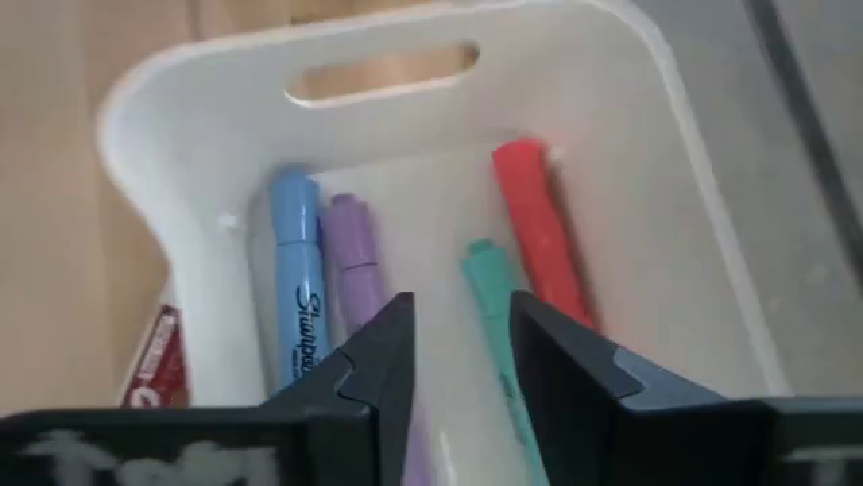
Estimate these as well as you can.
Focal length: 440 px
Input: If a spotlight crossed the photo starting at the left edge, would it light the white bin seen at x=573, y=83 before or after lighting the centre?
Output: after
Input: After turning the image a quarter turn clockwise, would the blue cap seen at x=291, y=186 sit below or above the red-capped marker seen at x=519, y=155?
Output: above
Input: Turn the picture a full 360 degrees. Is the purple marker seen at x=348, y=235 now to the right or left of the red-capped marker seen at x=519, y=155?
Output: left
